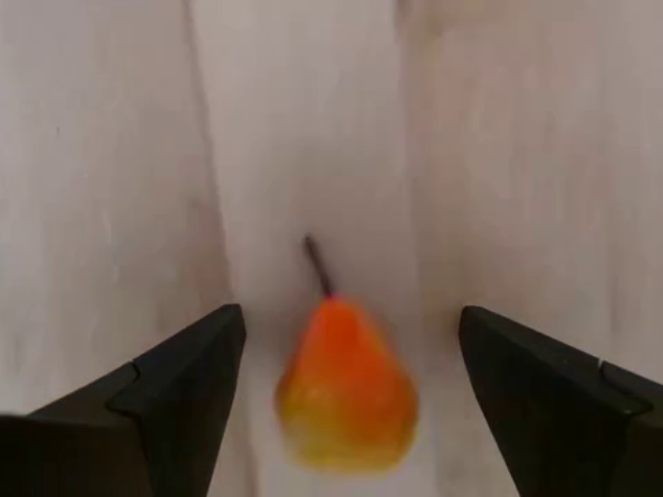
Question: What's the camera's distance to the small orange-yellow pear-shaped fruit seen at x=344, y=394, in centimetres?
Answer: 9 centimetres.

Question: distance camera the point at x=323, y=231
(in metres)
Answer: 0.10 metres.

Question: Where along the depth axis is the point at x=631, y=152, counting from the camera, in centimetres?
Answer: 10 centimetres.

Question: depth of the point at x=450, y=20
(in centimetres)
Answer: 10 centimetres.

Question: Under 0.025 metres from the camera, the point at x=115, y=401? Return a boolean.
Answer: False

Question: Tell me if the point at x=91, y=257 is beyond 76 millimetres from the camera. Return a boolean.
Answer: True

